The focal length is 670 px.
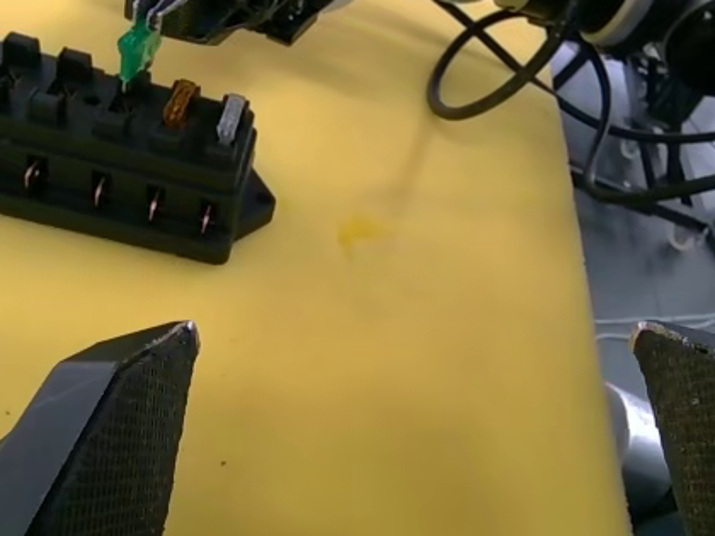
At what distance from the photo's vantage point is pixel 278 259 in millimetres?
213

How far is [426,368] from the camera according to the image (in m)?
0.20

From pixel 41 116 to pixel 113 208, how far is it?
0.03m

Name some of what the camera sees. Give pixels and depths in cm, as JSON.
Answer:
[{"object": "green fuse", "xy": [135, 46], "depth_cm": 17.6}, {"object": "fuse box", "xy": [82, 159], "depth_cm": 18.8}]

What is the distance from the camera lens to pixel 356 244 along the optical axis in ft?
0.75

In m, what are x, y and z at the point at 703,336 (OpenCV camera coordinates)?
(0.047, 0.009, 0.090)

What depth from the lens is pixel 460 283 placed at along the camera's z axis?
0.23 meters

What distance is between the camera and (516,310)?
22.9 centimetres

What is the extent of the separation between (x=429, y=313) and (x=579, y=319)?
59 millimetres

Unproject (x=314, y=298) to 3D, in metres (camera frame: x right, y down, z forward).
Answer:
(-0.013, 0.009, 0.206)

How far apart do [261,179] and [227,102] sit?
0.102ft

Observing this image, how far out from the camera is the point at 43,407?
7.1cm

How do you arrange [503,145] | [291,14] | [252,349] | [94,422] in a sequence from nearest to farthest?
[94,422] < [252,349] < [291,14] < [503,145]

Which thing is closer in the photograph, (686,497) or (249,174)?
(686,497)

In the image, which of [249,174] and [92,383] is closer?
[92,383]

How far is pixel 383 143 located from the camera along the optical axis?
278 mm

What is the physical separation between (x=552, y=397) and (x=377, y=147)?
124mm

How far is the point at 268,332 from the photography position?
0.627 ft
